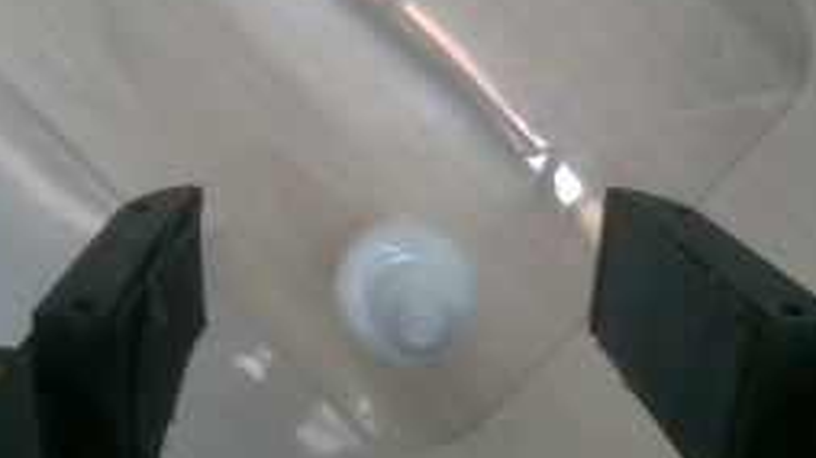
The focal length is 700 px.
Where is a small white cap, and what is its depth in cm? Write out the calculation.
Position in the image: (404, 275)
Endpoints: (357, 239), (457, 339)
Apparent size = sqrt((457 - 357)^2 + (339 - 239)^2) = 141 px
Physical size: about 4.1 cm
Distance = focal length * physical size / apparent size = 700 * 4.1 / 141 = 20.4 cm
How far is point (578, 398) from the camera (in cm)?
20.4
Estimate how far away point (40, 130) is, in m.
0.203
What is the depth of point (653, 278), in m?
0.090
